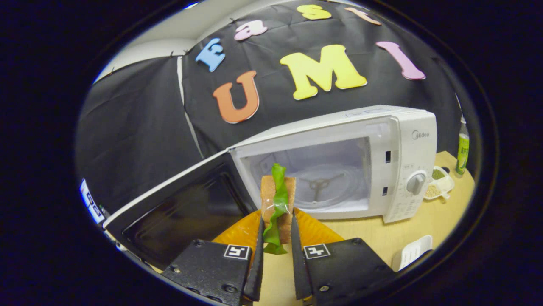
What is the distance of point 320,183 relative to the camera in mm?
401

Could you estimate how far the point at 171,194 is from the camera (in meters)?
0.159

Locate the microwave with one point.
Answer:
(339, 165)

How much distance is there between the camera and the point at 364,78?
0.400 metres

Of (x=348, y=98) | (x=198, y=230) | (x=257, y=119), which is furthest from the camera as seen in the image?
(x=257, y=119)

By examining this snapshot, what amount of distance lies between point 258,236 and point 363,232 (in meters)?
0.262

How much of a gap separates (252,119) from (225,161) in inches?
17.69

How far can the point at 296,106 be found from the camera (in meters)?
0.578

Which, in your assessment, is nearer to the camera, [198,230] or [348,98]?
[198,230]

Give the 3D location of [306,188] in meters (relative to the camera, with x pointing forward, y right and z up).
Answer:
(0.401, 0.105, -0.115)

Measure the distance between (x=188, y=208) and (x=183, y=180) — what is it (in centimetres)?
5.3

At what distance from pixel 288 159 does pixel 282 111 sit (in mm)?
255

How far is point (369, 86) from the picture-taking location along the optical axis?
0.403 meters

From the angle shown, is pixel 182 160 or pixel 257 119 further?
pixel 182 160

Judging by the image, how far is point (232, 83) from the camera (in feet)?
2.116

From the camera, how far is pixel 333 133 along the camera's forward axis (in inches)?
7.64

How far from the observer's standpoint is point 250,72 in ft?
1.935

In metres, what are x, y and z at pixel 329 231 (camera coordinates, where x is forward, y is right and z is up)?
(0.085, 0.045, -0.067)
